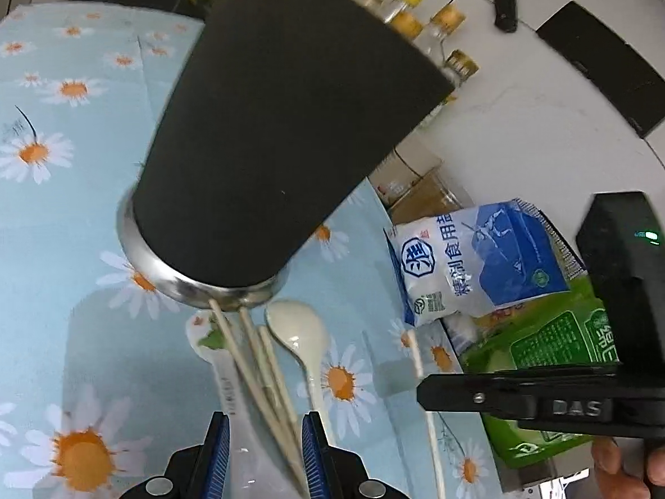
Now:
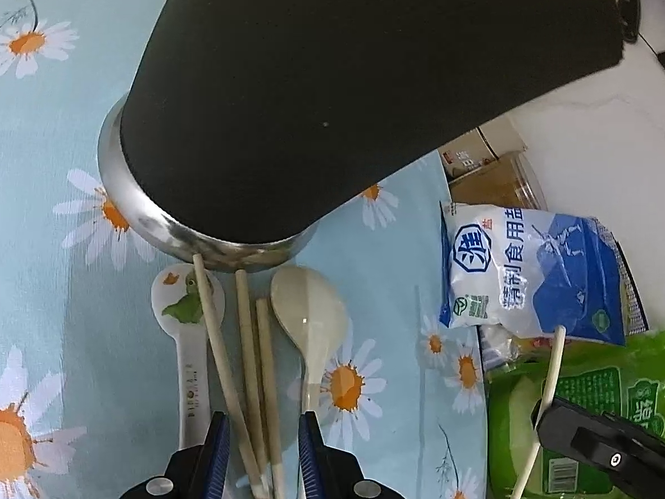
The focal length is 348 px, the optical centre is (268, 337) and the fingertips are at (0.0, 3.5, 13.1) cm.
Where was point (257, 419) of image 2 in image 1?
[281, 412]
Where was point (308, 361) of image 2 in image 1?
[307, 366]
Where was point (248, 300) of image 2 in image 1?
[253, 328]
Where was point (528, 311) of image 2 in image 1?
[478, 293]
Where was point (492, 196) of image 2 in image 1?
[424, 210]
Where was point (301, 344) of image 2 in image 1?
[299, 354]
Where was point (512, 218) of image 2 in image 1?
[443, 222]
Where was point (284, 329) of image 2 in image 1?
[285, 345]
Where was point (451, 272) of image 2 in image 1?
[405, 282]
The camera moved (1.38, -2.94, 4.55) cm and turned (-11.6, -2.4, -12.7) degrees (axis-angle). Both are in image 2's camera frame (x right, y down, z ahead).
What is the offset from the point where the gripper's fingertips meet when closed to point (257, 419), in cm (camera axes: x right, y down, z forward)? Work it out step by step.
In image 1: (281, 412)
Lens distortion: small
Without the rotation = (281, 412) rotated by (11.6, 2.4, 12.7) degrees = (286, 344)
Disparity in y = 344 - 419 = -75 px
Pixels from centre = 344 - 337 = 7 px
Depth = (focal length * move down - pixels from centre * move ahead) / disparity = (348 * (-2.94) - 7 * 4.55) / (-75) = (-1023.12 - 31.85) / (-75) = -1054.97 / (-75) = 14.1 cm
Right of the camera = (x - centre x) * depth / focal length = (257 - 268) * 14.1 / 348 = -0.4 cm
Down from the camera = (y - centre y) * depth / focal length = (419 - 337) * 14.1 / 348 = 3.3 cm
From the fingertips = (right, down, depth) - fingertips = (-0.4, 3.3, 14.1) - (0.0, 3.5, 13.1) = (-0.4, -0.2, 1.0) cm
If I closed now, would that point be between the fingertips? maybe
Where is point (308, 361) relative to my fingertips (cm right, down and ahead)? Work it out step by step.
In image 1: (307, 366)
Lens distortion: small
Without the rotation = (307, 366) rotated by (11.6, 2.4, 12.7) degrees = (322, 305)
Disparity in y = 305 - 361 = -56 px
Pixels from centre = 305 - 337 = -32 px
Depth = (focal length * move down - pixels from centre * move ahead) / disparity = (348 * (-2.94) - (-32) * 4.55) / (-56) = (-1023.12 - (-145.6)) / (-56) = -877.52 / (-56) = 15.7 cm
Right of the camera = (x - centre x) * depth / focal length = (308 - 268) * 15.7 / 348 = 1.8 cm
Down from the camera = (y - centre y) * depth / focal length = (361 - 337) * 15.7 / 348 = 1.1 cm
From the fingertips = (right, down, depth) - fingertips = (1.8, 1.1, 15.7) - (0.0, 3.5, 13.1) = (1.8, -2.4, 2.6) cm
If I closed now, would that point be between the fingertips? no
